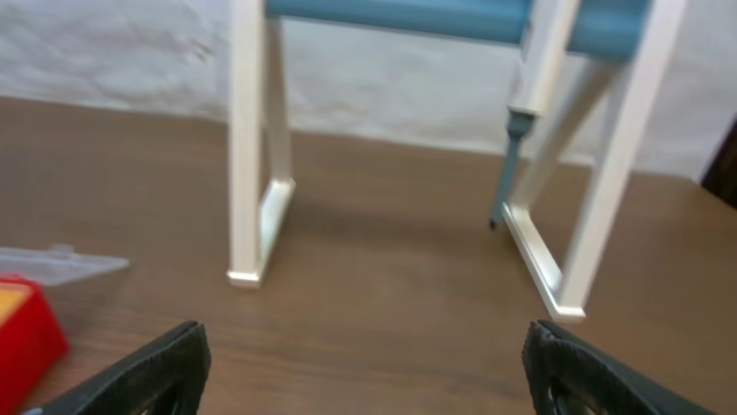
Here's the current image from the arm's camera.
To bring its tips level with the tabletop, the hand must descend seventeen centimetres.
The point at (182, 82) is five centimetres above the tabletop.
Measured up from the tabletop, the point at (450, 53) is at fourteen centimetres.
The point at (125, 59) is eight centimetres above the tabletop.
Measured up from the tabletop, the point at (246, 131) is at thirteen centimetres.
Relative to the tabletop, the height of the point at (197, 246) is zero centimetres.
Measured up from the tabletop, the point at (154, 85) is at four centimetres.
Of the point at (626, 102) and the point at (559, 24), the point at (559, 24) is higher.
